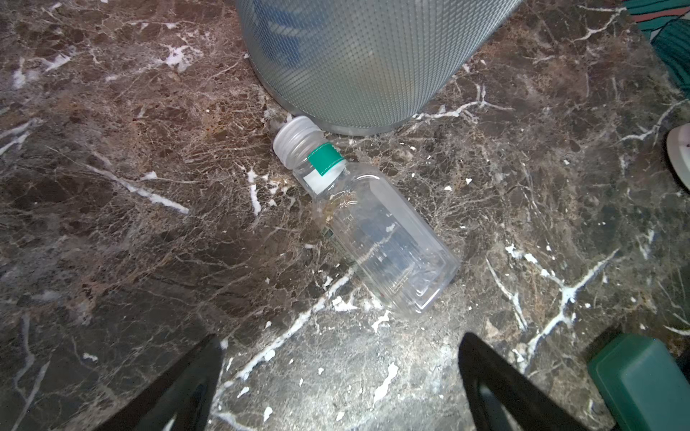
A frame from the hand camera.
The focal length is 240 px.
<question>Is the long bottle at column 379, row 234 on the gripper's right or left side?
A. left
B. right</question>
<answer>B. right</answer>
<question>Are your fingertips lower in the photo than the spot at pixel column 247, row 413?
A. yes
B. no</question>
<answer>B. no</answer>
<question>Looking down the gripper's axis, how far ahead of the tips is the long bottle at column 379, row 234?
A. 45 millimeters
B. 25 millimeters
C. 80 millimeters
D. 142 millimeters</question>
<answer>C. 80 millimeters</answer>
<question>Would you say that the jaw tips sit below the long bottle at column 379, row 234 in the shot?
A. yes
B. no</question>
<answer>A. yes</answer>
